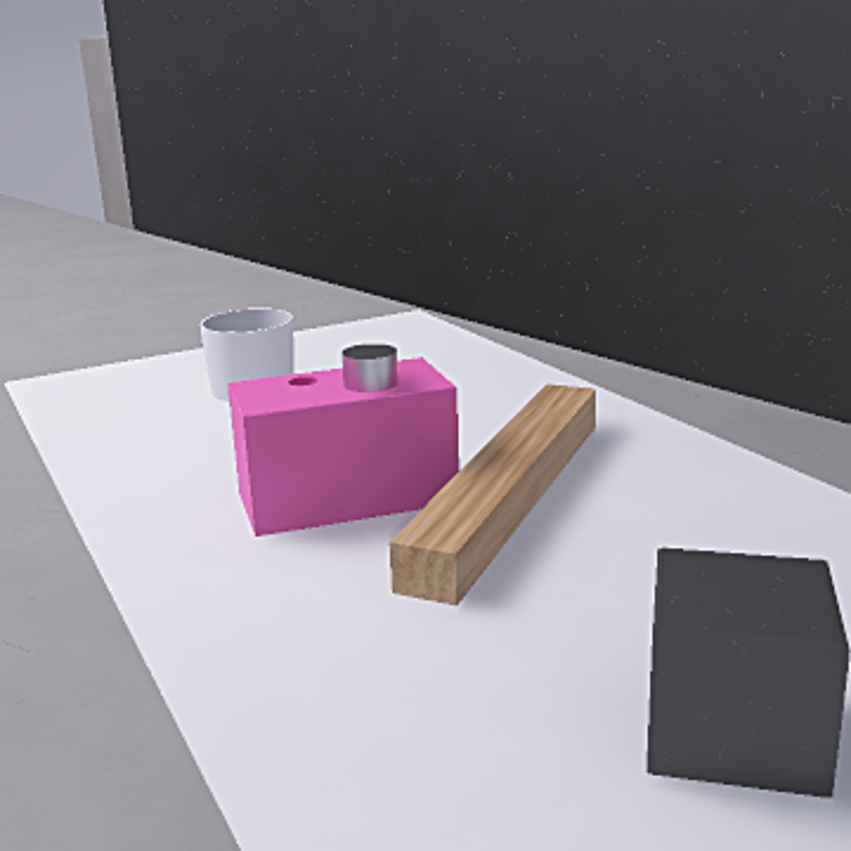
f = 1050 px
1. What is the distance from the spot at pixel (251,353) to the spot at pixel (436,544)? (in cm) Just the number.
22.7
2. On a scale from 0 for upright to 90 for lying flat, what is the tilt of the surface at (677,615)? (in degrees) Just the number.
89
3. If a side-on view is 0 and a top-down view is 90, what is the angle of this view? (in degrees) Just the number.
21
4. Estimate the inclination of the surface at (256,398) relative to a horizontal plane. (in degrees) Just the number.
0
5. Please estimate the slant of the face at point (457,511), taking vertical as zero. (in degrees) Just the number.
90
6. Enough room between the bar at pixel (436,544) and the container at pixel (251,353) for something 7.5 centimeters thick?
yes
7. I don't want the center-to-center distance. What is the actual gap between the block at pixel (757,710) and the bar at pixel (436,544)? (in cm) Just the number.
7.0
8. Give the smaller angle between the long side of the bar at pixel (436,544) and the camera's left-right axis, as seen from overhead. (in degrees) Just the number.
67
